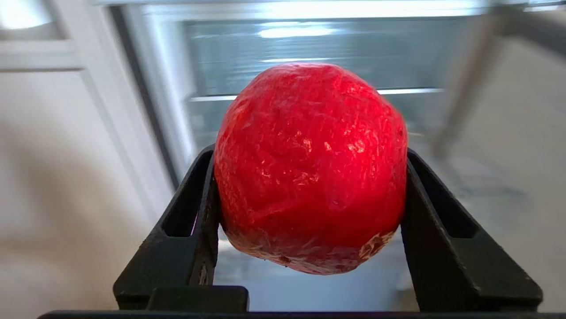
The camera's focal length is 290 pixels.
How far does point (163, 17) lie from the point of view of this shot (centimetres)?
41.5 centimetres
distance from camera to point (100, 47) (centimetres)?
44.4 centimetres
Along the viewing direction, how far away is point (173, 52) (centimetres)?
45.7 centimetres
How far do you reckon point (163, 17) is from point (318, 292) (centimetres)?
83.8 centimetres
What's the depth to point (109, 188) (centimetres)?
63.9 centimetres
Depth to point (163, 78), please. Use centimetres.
47.4 centimetres
